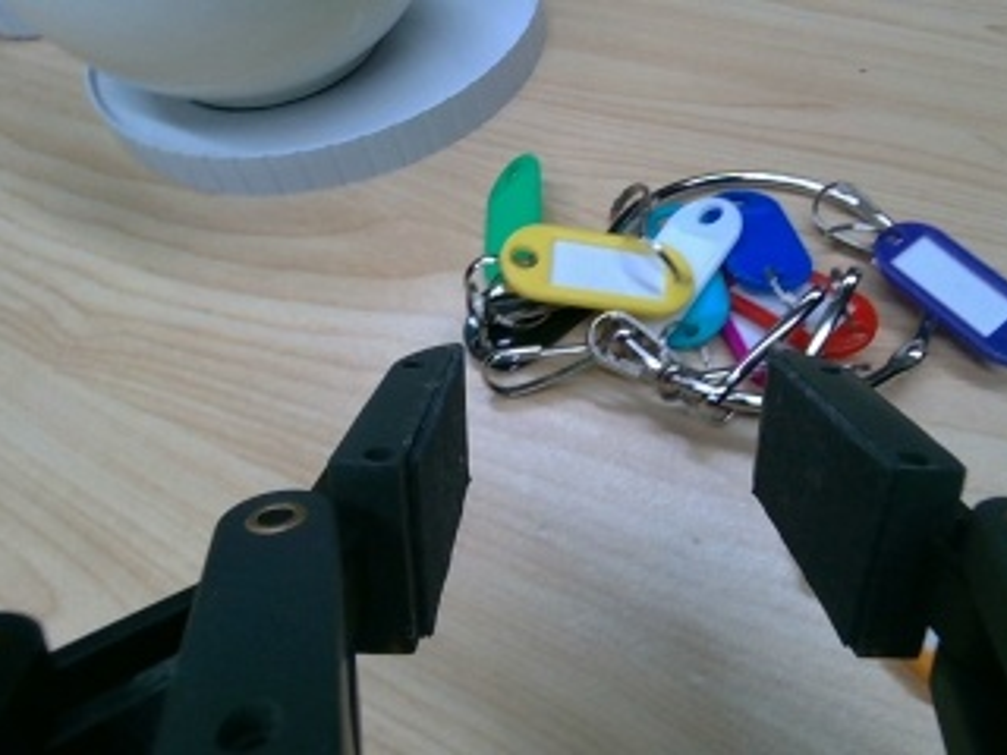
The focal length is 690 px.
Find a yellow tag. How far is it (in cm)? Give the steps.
Position in the image: (568, 265)
Edges: (500, 256), (693, 285)
Apparent size = √((693 - 500)² + (285 - 256)²) = 195 px
Physical size ≈ 4.8 cm
Distance from the camera = focal length × physical size / apparent size = 690 × 4.8 / 195 = 17.0 cm
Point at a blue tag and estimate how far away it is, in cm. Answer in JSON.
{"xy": [964, 294], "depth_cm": 16.5}
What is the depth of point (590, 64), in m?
0.245
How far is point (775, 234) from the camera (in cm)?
17.9
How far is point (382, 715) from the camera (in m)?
0.135
